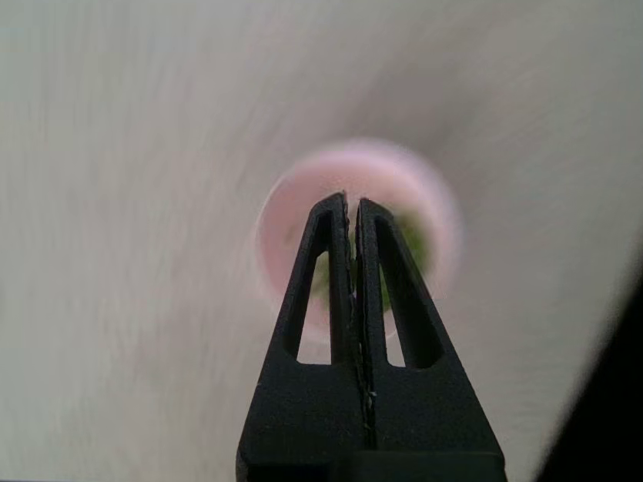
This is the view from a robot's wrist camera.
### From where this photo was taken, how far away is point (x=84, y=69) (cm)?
It's 34.3 cm away.

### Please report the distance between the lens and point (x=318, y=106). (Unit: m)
Estimated at 0.354 m.

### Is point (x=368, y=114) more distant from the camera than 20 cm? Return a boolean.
true

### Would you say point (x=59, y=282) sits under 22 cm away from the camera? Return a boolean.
false

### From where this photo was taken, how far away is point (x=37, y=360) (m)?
Maybe 0.330 m.

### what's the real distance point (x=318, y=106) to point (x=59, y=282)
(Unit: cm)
My estimate is 21.7 cm.

